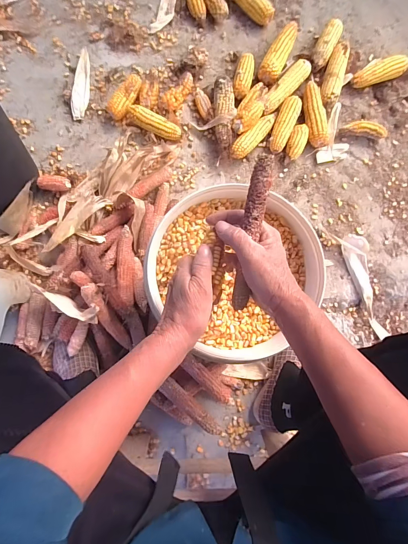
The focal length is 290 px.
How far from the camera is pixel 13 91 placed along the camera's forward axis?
71.0 cm

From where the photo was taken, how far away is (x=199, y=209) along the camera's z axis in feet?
1.53

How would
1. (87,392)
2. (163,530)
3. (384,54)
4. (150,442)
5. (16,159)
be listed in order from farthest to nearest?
(384,54)
(150,442)
(16,159)
(163,530)
(87,392)

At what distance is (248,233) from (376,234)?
21.85 inches

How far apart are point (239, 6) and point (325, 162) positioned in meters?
0.48

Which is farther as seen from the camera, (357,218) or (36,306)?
(357,218)

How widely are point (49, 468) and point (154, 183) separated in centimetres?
56.7

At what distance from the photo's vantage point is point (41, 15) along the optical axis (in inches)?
29.01

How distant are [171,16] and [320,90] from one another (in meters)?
0.44

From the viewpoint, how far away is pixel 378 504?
24.2cm

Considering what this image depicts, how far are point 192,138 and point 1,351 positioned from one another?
0.62 metres

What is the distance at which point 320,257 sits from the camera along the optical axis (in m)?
0.43

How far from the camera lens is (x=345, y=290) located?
69.6cm

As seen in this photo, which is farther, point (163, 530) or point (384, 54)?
point (384, 54)

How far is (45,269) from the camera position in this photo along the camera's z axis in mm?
619

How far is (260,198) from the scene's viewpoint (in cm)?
30.0

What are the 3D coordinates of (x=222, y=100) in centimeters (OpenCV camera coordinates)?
(4.4, -40.3, 68.8)

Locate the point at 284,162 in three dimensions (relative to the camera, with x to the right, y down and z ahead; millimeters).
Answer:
(195, -266, 713)

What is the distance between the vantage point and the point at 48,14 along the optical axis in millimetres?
737

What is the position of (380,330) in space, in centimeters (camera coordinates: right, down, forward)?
(43.4, 14.3, 71.8)

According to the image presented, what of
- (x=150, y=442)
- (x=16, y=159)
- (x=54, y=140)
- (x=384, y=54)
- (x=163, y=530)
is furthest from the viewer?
(x=384, y=54)

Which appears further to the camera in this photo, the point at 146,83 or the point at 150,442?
the point at 146,83

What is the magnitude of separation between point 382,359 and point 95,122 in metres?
0.76
